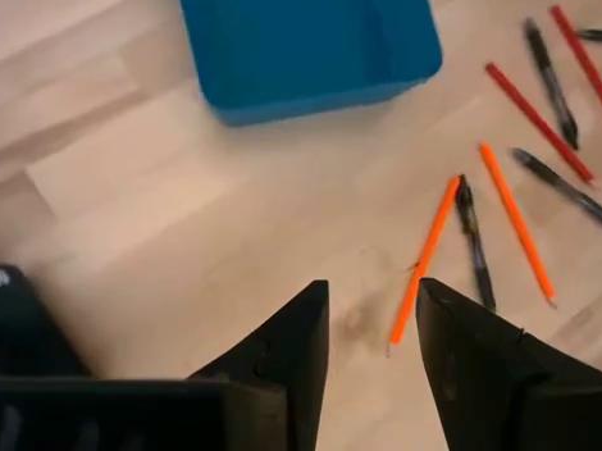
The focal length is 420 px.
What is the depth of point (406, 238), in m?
0.38
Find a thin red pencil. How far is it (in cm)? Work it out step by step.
Location: (496, 73)
Endpoints: (487, 64), (591, 181)
Apparent size = √((591 - 487)² + (181 - 64)²) = 157 px
Physical size ≈ 16.0 cm
Distance = focal length × physical size / apparent size = 420 × 16.0 / 157 = 42.8 cm
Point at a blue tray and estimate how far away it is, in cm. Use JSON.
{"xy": [305, 51], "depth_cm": 36.5}
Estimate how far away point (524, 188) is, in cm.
40.3
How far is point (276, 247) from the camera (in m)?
0.35
